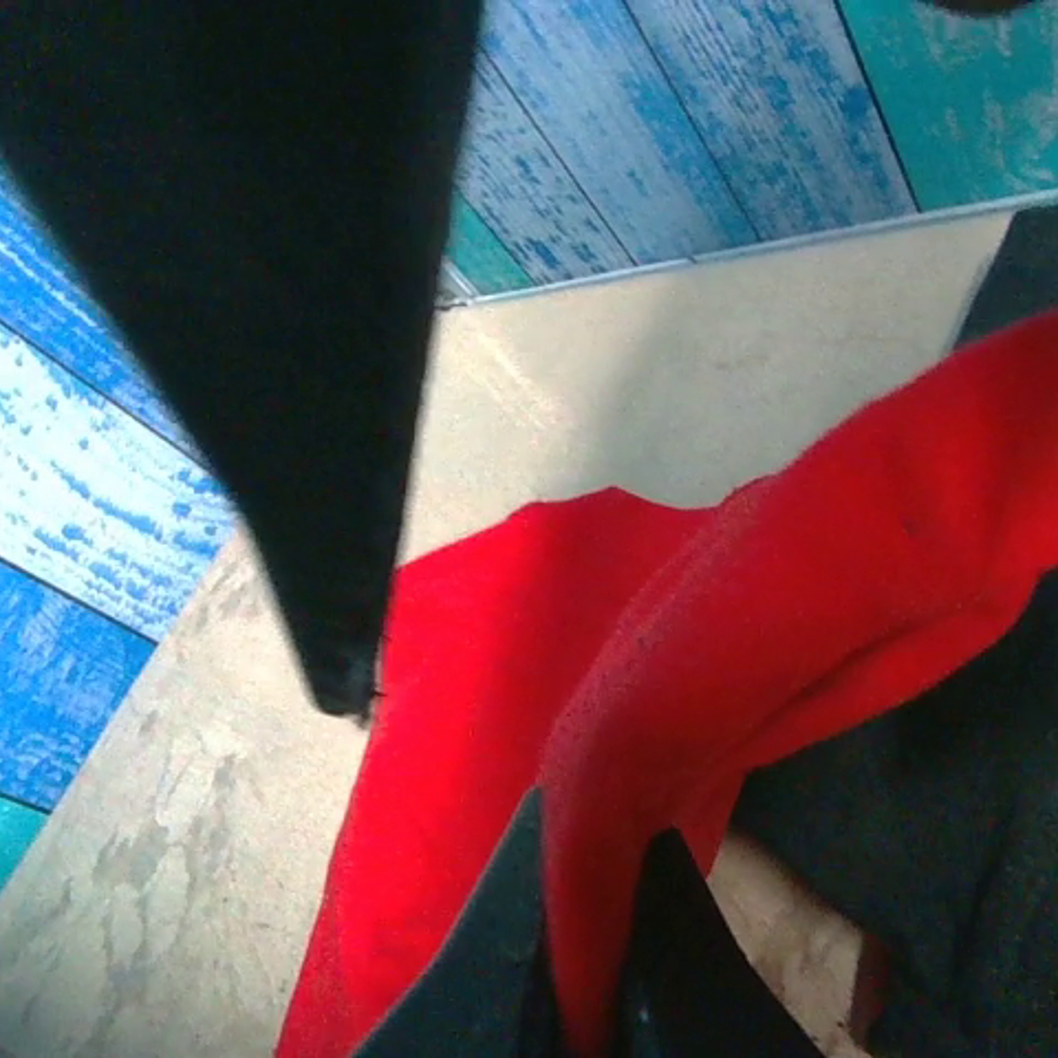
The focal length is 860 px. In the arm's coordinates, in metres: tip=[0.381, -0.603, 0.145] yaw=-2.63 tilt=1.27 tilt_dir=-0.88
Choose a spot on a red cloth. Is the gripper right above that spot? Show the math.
Red cloth: pixel (913, 530)
Where the gripper would land: (895, 1032)
Error right in the picture ≈ 0.043 m
Error up in the picture ≈ 0.025 m
Picture right, in the arm's axes = (cos(yaw), sin(yaw)) = (cos(-2.63), sin(-2.63)) = (-0.872, -0.490)
Picture up, in the arm's axes = (-sin(yaw), cos(yaw)) = (0.490, -0.872)
Move = error right × picture right + error up × picture up = 0.043 × (-0.872, -0.490) + 0.025 × (0.490, -0.872) = (-0.025, -0.043) m
New position = tip + move = (0.381, -0.603) + (-0.025, -0.043) = (0.356, -0.646) m
Distance to move = √((-0.025)² + (-0.043)²) = 0.050 m
Lined up (within 0.02 m)? 0.050 ≥ 0.02, so no
